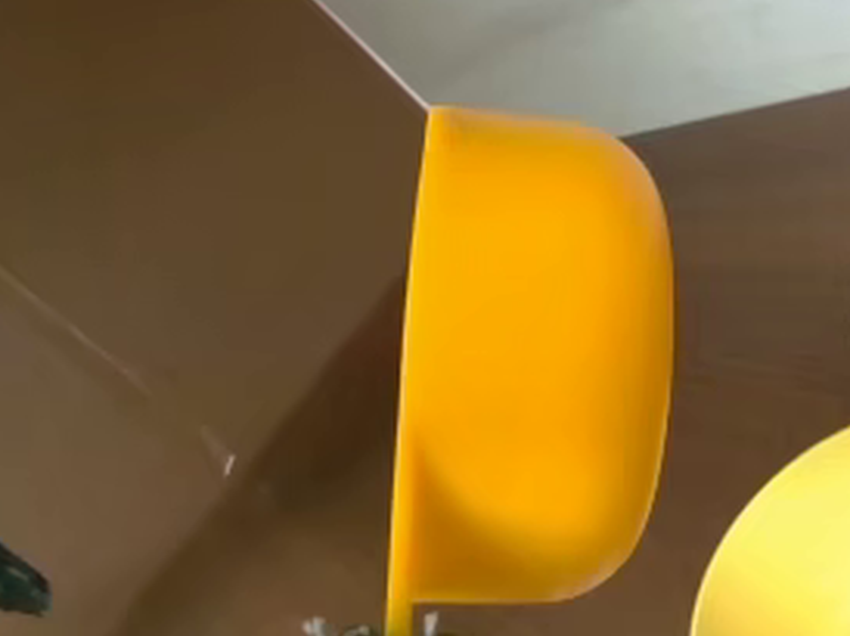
Q1. how wide is the bright yellow scoop located at x=538, y=299, more than 1.4 centimetres? (yes/no)
A1. yes

Q2. how long is the bright yellow scoop located at x=538, y=299
In cm, please. Number only.
A2. 5.0

Q3. I'd like the distance from the camera to the bright yellow scoop located at x=538, y=299. In cm, please. Number only.
A3. 9.6

